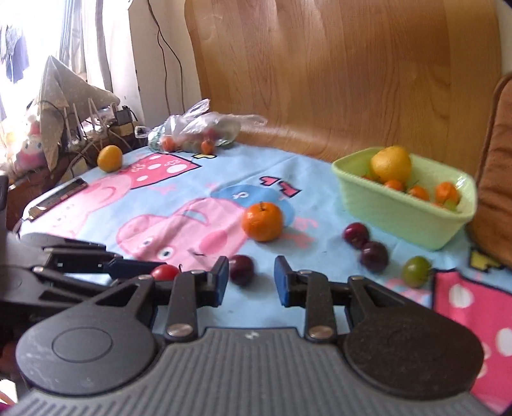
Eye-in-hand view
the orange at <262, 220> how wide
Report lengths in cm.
4.1 cm
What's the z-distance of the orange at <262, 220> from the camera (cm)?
22.5 cm
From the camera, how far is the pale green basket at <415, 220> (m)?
0.187 m
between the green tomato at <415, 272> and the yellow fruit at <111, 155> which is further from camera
the yellow fruit
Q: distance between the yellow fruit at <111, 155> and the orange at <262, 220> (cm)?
44.1 cm
